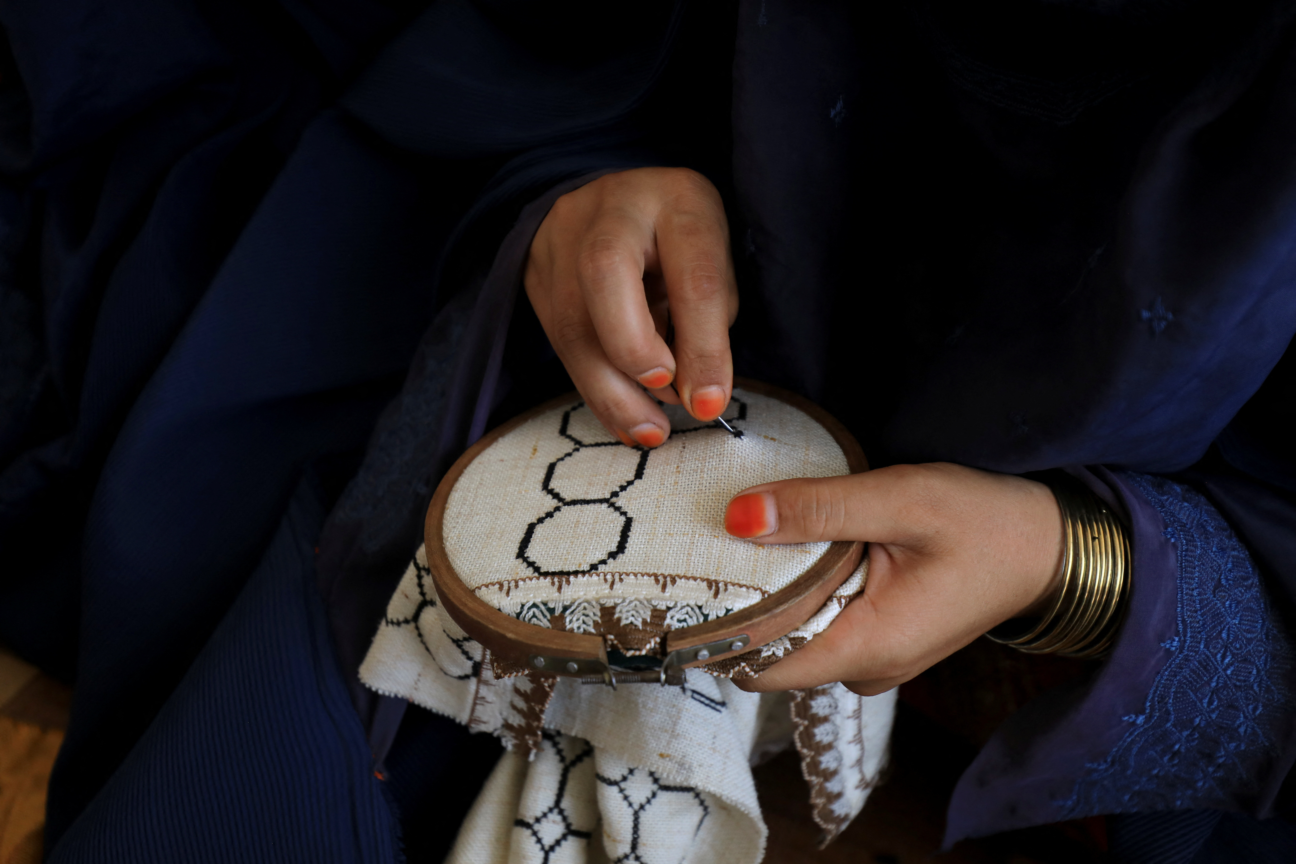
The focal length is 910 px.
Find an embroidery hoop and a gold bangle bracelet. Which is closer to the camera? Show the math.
Embroidery hoop: at (677, 643), depth ~ 33.0 cm
Gold bangle bracelet: at (1080, 582), depth ~ 38.5 cm
Depths: 33.0 < 38.5
Answer: embroidery hoop
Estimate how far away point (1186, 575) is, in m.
0.39
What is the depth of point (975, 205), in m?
0.41
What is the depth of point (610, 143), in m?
0.52
